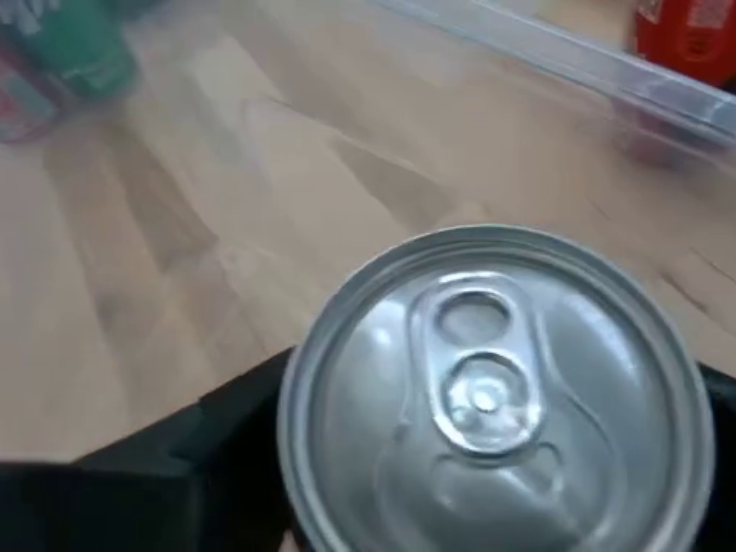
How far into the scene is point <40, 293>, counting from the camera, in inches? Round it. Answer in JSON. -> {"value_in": 13}
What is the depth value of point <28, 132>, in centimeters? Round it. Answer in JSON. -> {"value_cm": 42}
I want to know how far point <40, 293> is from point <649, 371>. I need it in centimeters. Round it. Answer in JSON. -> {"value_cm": 37}
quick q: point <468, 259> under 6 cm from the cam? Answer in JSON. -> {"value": false}
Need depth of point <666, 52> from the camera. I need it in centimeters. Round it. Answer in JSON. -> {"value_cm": 20}
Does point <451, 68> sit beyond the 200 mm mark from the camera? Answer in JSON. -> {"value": true}
